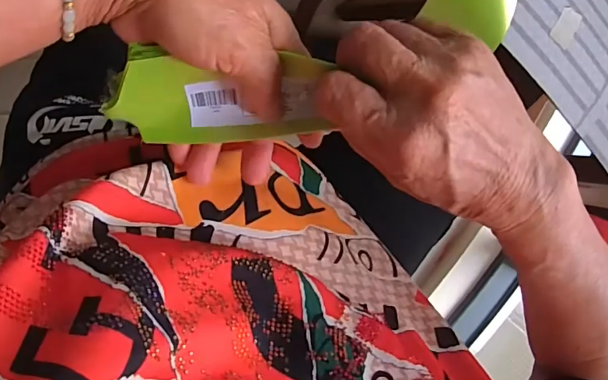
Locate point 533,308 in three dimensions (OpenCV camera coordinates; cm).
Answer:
(15.2, 7.8, 28.0)

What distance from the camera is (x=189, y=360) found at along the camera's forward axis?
0.192m

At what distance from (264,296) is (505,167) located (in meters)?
0.137

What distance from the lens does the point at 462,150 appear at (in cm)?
20.1

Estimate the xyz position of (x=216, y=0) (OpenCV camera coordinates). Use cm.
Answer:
(-3.7, -8.3, 19.7)

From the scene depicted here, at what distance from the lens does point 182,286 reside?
0.210 meters

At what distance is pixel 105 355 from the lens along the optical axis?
0.159m

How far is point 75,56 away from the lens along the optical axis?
14.91 inches

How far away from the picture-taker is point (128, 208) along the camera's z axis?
0.246 m

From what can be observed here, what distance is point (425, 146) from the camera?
0.197 metres

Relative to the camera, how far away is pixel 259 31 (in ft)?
0.696

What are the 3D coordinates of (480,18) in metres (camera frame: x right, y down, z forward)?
(0.127, -0.114, 0.301)

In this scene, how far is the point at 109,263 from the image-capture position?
196 millimetres
